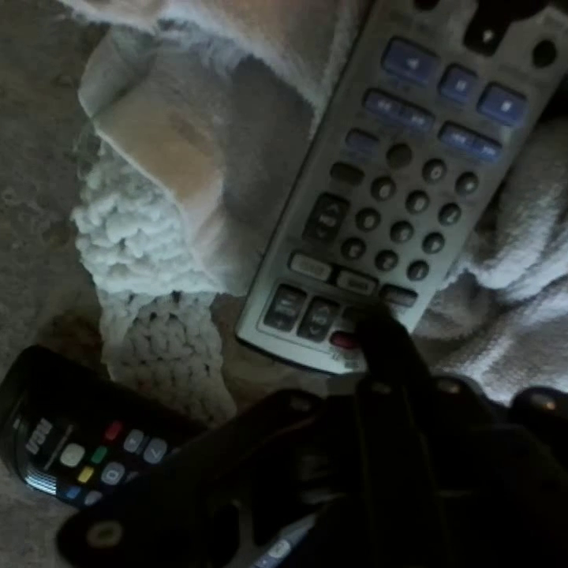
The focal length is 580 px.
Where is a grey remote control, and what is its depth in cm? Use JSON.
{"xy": [457, 65], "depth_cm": 13.3}
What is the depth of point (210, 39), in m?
0.137
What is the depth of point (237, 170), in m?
0.154
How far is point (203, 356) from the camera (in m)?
0.216
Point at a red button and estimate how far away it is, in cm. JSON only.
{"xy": [341, 338], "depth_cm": 16.5}
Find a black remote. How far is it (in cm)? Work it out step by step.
Position in the image: (82, 432)
Endpoints: (57, 498), (114, 384)
Size in the image = sqrt((114 - 57)^2 + (498 - 384)^2) = 127 px
True size ≈ 4.5 cm
Depth = focal length * true size / size in the image = 580 * 4.5 / 127 = 20.6 cm
